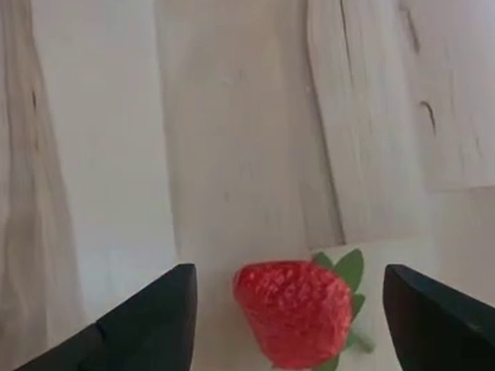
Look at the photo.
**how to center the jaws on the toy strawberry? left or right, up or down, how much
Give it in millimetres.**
Left: 1 mm / down: 15 mm

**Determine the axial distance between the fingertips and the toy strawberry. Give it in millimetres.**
Approximately 10 mm

